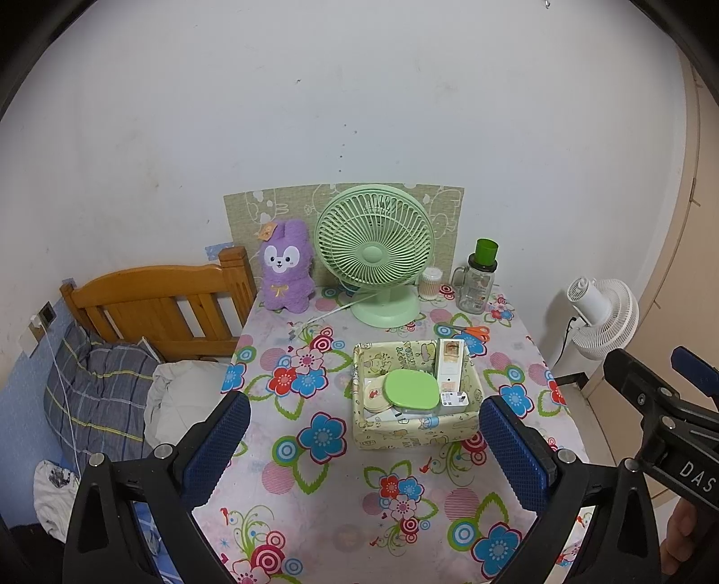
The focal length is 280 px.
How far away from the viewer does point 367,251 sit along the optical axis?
0.466 meters

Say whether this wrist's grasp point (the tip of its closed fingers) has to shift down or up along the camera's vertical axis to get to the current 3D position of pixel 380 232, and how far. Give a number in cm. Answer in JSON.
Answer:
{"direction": "up", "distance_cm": 16.9}

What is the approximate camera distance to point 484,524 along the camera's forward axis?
29.6cm

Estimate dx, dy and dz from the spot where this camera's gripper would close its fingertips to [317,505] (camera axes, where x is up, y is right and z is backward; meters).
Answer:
(-0.251, -0.068, -0.207)

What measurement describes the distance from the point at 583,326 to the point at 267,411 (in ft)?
3.107

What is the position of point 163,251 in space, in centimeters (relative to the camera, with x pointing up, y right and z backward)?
(18.6, -58.9, -64.5)

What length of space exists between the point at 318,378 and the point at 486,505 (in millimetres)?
387

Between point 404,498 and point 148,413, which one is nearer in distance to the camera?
point 404,498

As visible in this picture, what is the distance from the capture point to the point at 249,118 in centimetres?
46.0

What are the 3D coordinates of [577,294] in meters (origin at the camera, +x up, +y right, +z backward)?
(0.062, 0.660, -0.662)

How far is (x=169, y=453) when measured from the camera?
62mm

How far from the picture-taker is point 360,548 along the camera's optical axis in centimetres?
28.5

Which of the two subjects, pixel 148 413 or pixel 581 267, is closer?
pixel 148 413

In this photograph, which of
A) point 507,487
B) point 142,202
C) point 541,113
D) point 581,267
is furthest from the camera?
point 581,267

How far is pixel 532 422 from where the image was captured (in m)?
0.424

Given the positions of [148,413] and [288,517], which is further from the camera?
[148,413]

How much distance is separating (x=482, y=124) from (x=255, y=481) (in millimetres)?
851

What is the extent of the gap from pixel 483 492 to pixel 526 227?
68.1cm

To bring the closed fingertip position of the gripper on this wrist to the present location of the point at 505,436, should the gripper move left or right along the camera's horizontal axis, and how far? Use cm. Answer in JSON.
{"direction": "right", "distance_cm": 5.2}

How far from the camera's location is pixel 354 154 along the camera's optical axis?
0.543 m

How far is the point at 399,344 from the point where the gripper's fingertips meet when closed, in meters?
0.338

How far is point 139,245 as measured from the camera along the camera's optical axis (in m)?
0.620

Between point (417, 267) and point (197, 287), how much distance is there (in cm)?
61.1

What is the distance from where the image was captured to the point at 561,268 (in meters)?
0.753

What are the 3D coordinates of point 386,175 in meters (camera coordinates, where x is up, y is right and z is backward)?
(0.320, 0.054, -0.580)

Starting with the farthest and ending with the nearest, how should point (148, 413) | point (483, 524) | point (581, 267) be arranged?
point (581, 267) → point (148, 413) → point (483, 524)

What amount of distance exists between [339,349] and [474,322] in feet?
1.096
